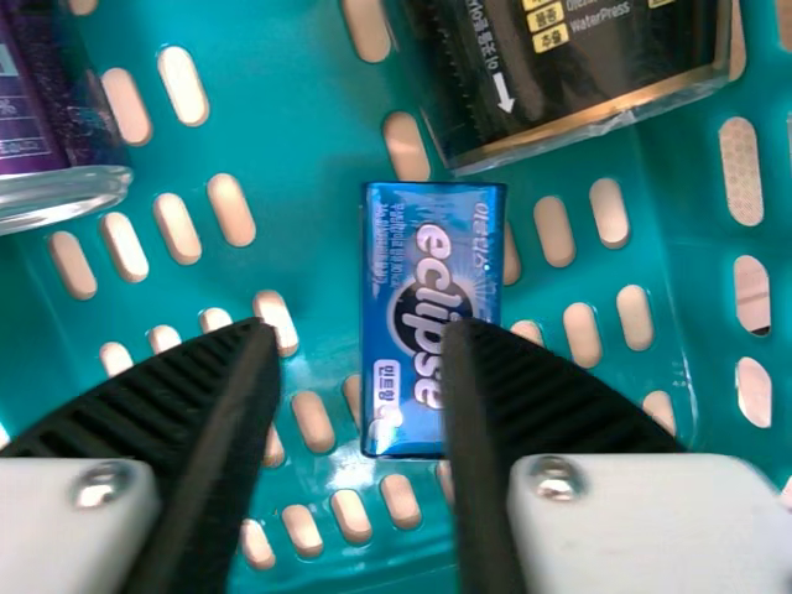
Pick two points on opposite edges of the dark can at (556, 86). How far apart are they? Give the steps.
Real size: about 5.6 cm
Edges: (420, 86), (717, 86)
Apparent size = 717 - 420 = 297 px
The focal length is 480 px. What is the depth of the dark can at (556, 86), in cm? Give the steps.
Distance from the camera = focal length * real size / apparent size = 480 * 5.6 / 297 = 9.1 cm
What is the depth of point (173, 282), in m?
0.152
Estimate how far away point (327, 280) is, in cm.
15.2
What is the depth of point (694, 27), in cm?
8.1
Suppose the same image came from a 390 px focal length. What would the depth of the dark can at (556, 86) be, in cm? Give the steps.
Distance from the camera = focal length * real size / apparent size = 390 * 5.6 / 297 = 7.4 cm
